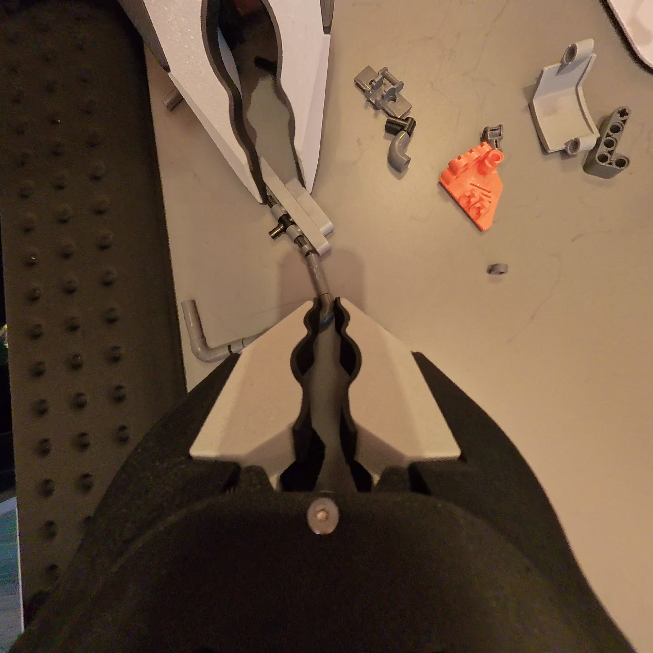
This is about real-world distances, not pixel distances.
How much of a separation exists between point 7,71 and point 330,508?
0.310m

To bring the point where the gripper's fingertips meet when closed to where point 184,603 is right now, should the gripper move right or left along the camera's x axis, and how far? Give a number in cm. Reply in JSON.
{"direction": "left", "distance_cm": 2.1}

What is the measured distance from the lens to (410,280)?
0.152 metres

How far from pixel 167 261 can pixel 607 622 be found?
0.686ft

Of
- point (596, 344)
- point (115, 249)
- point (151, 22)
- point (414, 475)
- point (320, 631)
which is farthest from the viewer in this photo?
point (115, 249)

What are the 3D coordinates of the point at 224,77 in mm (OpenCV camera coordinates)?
(-46, -113, 124)

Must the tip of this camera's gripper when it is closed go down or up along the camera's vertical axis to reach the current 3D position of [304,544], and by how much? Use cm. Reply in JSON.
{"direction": "down", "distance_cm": 5.1}

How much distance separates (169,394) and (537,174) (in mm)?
234

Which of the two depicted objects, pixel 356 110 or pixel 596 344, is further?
pixel 356 110

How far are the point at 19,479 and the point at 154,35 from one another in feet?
0.750

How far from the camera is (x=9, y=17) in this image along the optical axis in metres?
0.178

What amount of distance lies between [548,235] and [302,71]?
0.144 m

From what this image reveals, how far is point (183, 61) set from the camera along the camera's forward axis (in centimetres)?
11.7

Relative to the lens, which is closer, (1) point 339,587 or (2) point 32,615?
(1) point 339,587

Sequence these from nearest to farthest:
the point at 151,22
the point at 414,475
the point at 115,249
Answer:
the point at 414,475 < the point at 151,22 < the point at 115,249

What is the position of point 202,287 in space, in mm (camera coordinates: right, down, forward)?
(-76, -24, 169)

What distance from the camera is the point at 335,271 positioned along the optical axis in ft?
0.519

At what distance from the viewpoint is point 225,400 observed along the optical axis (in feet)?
0.250

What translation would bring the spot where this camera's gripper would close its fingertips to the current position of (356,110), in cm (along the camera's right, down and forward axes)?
(1.8, -11.5, 1.2)

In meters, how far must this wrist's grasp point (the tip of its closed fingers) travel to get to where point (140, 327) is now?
0.106

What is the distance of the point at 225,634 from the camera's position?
3.7cm

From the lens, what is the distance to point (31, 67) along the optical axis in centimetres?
17.3

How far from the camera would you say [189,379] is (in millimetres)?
165

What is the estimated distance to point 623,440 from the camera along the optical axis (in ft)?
0.429

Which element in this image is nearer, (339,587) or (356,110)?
(339,587)

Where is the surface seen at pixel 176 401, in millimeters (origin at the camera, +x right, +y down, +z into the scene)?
(-85, 42, 155)

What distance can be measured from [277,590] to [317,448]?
0.371 ft
